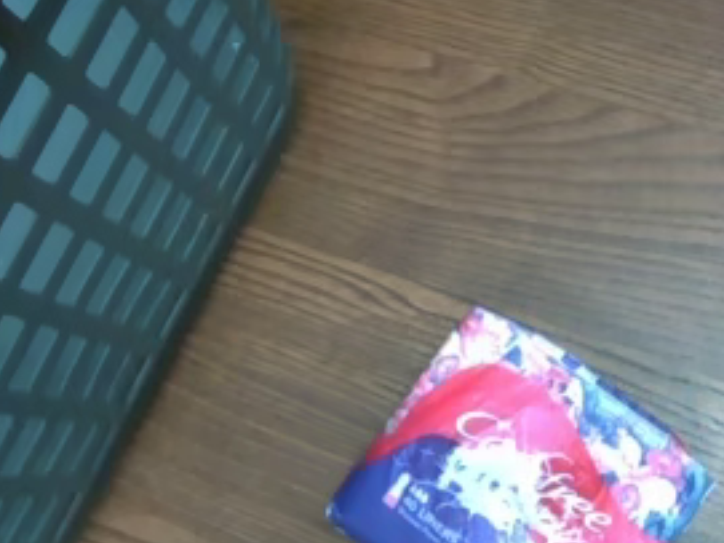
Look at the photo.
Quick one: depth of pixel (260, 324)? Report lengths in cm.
approx. 47.2 cm
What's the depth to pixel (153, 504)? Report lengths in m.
approx. 0.463 m
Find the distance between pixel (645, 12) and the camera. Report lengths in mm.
approx. 461 mm
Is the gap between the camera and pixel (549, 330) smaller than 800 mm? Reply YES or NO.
YES
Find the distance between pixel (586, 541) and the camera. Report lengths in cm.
approx. 34.9 cm
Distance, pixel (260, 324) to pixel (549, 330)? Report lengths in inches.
approx. 6.0 in
